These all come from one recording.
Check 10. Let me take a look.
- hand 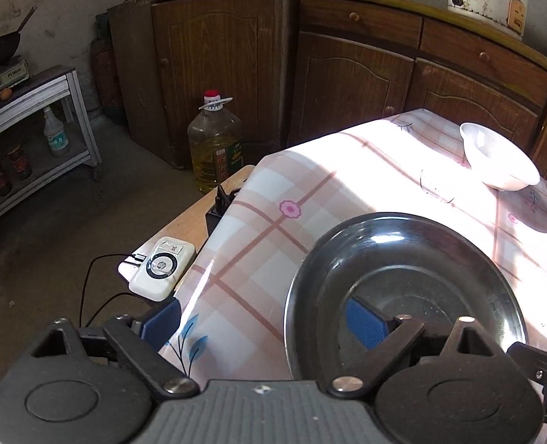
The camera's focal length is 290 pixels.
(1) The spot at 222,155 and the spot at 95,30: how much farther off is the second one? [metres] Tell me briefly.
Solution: I'd say 0.212 m.
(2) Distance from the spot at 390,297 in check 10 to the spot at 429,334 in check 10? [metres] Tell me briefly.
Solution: About 0.136 m, straight-line.
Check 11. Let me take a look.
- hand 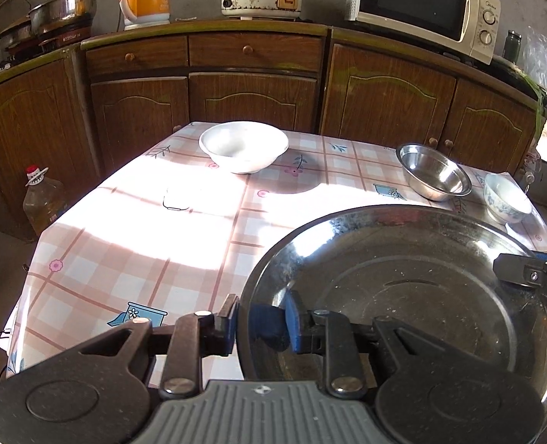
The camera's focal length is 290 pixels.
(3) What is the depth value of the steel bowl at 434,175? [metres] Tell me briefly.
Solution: Close to 0.534 m.
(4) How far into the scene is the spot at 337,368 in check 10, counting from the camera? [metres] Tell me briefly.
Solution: About 0.170 m from the camera.
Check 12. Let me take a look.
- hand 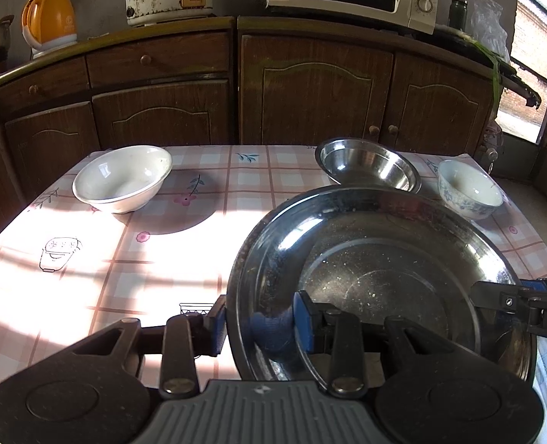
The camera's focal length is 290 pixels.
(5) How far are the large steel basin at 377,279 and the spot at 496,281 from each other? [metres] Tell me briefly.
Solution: They're about 0.101 m apart.
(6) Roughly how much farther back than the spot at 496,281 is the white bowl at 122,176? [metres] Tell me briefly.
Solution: The gap is 0.244 m.
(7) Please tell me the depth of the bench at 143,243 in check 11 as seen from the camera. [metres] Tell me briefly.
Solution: It's about 0.348 m away.
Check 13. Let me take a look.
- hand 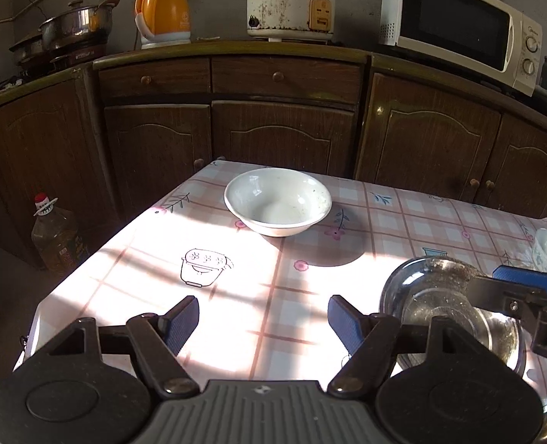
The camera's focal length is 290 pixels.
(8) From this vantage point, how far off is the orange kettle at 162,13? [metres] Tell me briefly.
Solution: Around 0.648 m.
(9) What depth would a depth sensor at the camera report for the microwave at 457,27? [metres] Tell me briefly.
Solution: Close to 0.498 m.
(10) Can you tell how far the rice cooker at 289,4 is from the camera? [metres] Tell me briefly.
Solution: That's 0.617 m.
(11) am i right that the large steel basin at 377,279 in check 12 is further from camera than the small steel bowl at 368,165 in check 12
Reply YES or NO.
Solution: NO
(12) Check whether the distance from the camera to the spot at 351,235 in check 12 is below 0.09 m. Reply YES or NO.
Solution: NO
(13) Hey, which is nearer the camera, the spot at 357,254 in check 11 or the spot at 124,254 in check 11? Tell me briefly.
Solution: The spot at 357,254 in check 11 is closer.
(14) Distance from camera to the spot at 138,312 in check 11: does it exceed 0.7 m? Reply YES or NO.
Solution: NO
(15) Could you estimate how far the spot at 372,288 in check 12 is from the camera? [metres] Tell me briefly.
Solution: Close to 0.183 m.
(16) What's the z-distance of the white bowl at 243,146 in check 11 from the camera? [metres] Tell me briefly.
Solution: Estimated at 0.531 m.
